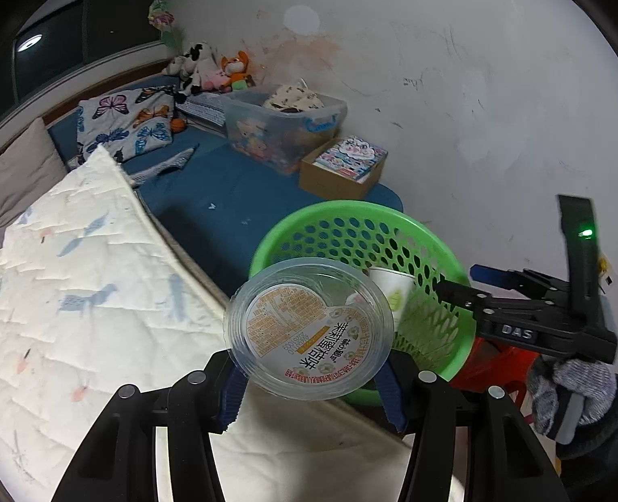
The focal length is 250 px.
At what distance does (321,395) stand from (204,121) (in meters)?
1.34

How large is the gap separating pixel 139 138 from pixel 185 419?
136.6cm

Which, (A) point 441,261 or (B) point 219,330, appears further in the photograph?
(A) point 441,261

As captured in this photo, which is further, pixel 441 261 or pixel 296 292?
pixel 441 261

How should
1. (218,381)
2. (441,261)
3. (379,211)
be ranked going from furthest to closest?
(379,211), (441,261), (218,381)

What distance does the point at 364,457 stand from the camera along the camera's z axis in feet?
0.40

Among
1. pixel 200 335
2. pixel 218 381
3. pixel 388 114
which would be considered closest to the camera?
pixel 218 381

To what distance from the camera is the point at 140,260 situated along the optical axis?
0.21m

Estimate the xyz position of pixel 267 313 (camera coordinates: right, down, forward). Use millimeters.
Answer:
(-17, 26, 103)

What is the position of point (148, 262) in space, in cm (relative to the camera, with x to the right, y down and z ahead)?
(-15.6, 0.8, 20.6)

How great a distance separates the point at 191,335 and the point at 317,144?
31.41 inches

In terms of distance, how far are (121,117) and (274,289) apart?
143.2cm

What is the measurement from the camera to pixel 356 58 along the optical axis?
2.220ft

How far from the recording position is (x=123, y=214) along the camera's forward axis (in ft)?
0.81

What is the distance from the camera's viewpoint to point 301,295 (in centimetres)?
11.1

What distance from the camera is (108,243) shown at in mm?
216

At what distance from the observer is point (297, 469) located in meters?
0.12

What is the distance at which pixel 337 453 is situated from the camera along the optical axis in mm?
124

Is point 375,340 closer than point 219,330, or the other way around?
point 375,340

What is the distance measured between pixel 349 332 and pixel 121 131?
1432 millimetres

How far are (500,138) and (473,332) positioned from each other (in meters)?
0.65

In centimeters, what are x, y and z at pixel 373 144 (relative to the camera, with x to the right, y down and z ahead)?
(23.9, -40.1, 85.1)

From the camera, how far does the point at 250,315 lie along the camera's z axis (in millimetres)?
100
